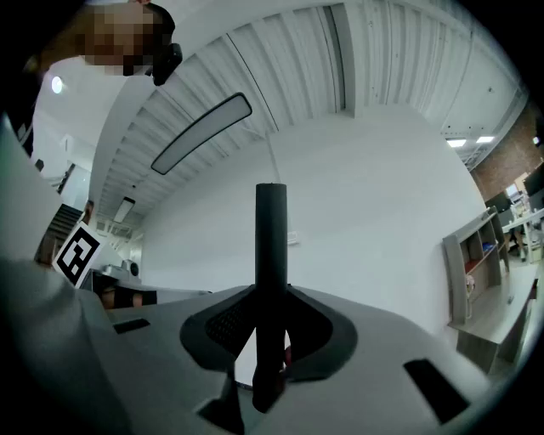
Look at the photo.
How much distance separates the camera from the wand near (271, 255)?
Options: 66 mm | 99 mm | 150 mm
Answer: 99 mm
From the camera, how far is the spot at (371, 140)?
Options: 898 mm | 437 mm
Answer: 898 mm
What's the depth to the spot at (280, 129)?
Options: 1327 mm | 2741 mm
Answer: 1327 mm
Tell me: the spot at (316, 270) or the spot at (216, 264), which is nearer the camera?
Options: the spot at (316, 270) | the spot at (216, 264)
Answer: the spot at (316, 270)
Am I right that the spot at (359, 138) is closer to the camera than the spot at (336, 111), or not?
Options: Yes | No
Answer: Yes
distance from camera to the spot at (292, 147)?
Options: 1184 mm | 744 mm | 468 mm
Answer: 1184 mm
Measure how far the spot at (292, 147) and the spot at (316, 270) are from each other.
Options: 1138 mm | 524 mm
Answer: 1138 mm
